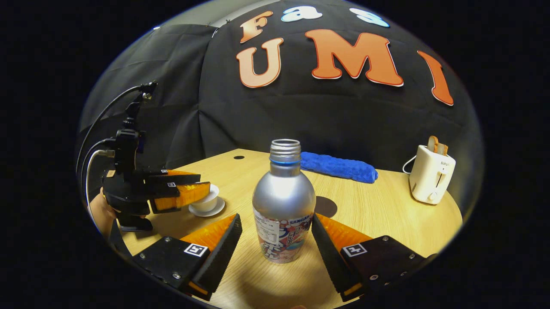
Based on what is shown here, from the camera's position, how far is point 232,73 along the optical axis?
1.797 feet

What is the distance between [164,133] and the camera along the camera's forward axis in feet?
2.135

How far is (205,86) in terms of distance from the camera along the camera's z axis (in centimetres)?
61.6

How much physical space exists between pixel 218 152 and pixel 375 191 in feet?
2.453

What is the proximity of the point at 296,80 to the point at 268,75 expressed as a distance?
0.426ft

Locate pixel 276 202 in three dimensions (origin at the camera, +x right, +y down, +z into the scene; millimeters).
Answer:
(3, 30, 107)

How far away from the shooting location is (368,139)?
445 millimetres

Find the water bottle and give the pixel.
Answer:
[283, 206]

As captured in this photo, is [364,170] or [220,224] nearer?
[220,224]

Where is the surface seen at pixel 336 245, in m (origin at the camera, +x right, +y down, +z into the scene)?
(0.048, 0.066, 0.083)

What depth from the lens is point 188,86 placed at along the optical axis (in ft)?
1.934

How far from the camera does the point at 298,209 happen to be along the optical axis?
4.21 inches

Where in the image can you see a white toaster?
(431, 178)

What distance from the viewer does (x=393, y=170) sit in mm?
429

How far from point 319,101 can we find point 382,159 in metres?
0.364

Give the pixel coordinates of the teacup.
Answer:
(206, 204)

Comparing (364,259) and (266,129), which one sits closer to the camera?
(364,259)

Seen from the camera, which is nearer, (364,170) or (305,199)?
(305,199)

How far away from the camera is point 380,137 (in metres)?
0.417

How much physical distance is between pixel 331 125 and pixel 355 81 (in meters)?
0.227
